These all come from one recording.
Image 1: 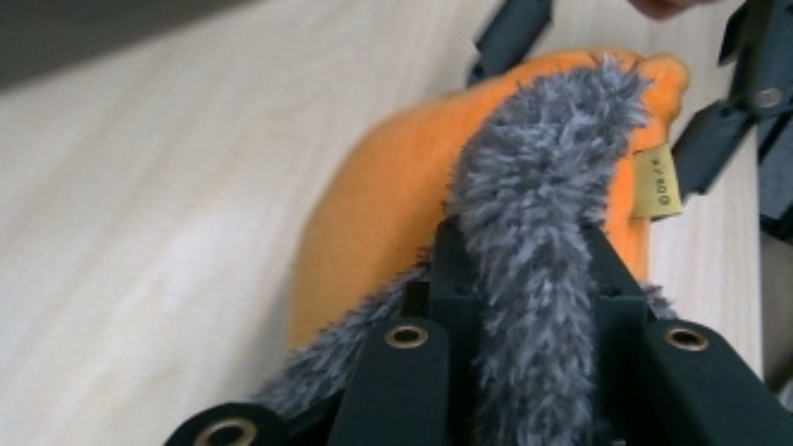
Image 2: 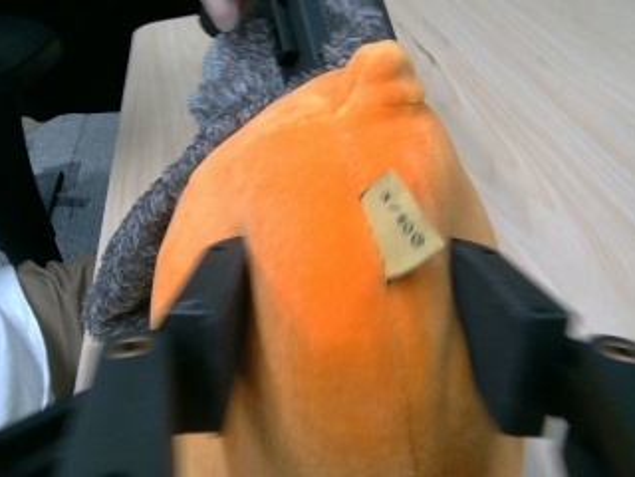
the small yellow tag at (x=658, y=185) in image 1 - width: 10 millimetres
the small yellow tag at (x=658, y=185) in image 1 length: 17 millimetres
